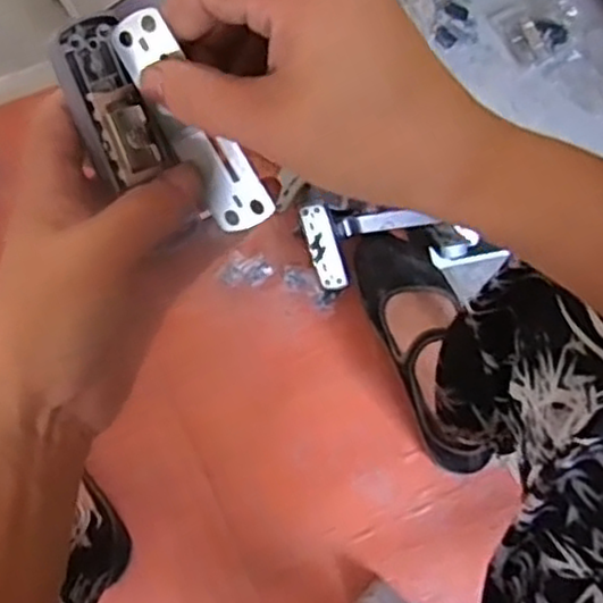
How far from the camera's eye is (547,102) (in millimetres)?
1010

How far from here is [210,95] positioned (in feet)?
0.87

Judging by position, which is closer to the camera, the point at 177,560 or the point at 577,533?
the point at 577,533

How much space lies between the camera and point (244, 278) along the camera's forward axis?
2.859 feet

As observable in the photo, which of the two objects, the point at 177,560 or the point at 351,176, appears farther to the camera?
the point at 177,560

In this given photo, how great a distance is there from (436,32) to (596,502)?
28.70 inches

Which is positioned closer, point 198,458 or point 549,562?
point 549,562

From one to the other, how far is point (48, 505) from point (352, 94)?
18.0cm

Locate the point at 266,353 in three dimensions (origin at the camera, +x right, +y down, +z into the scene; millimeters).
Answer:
(-41, 53, 845)

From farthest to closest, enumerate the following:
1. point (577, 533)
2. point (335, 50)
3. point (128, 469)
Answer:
point (128, 469)
point (577, 533)
point (335, 50)

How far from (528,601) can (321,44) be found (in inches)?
13.47

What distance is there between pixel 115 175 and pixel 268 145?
7.0cm

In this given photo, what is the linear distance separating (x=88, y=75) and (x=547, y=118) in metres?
0.84

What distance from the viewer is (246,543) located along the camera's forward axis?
2.682ft

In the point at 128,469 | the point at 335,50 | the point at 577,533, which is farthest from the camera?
the point at 128,469

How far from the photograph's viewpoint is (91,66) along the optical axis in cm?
29.2

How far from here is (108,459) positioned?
2.591 ft

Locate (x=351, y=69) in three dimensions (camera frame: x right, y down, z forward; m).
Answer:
(0.016, -0.076, 0.250)

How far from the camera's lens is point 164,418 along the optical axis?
0.81 meters

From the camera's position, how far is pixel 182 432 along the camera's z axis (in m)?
0.81

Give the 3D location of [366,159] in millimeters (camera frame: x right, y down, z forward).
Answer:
(21, -49, 262)

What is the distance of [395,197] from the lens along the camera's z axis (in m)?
0.27

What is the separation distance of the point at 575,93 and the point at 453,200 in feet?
2.68
